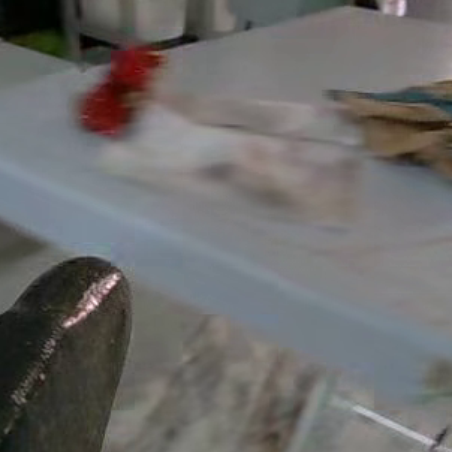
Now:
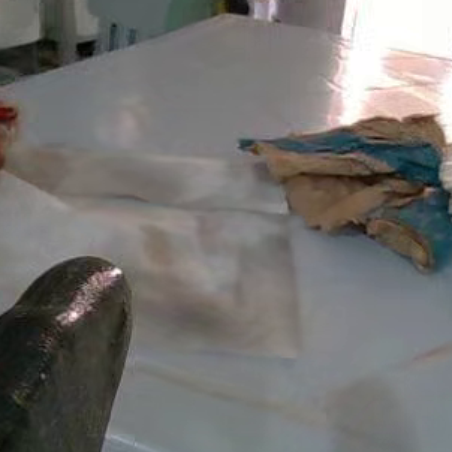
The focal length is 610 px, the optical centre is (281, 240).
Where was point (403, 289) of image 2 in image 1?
[441, 201]
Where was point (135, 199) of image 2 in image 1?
[243, 129]
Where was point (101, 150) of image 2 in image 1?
[222, 97]
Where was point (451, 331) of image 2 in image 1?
out of view
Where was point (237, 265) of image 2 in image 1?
[312, 174]
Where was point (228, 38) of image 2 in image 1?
[346, 24]
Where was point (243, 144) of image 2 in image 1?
[328, 93]
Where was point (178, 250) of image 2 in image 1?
[269, 159]
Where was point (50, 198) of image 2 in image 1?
[181, 119]
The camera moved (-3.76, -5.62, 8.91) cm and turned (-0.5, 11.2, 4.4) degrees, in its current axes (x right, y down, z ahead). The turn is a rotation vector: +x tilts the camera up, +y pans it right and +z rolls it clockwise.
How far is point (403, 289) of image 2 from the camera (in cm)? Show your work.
In image 1: (441, 201)
Lens distortion: small
Without the rotation = (441, 201) rotated by (0.5, -11.2, -4.4) degrees = (315, 190)
Parallax in y = 190 - 289 = -99 px
Pixels from centre = 190 - 240 = -50 px
Depth = (focal length * move down - pixels from centre * move ahead) / parallax = (610 * (-5.62) - (-50) * 8.91) / (-99) = (-3428.2 - (-445.5)) / (-99) = -2982.7 / (-99) = 30.1 cm
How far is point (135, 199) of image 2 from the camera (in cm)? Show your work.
In image 1: (243, 129)
Lens distortion: small
Without the rotation = (243, 129) rotated by (0.5, -11.2, -4.4) degrees = (111, 128)
Parallax in y = 128 - 199 = -71 px
Pixels from centre = 128 - 240 = -112 px
Depth = (focal length * move down - pixels from centre * move ahead) / parallax = (610 * (-5.62) - (-112) * 8.91) / (-71) = (-3428.2 - (-997.92)) / (-71) = -2430.28 / (-71) = 34.2 cm
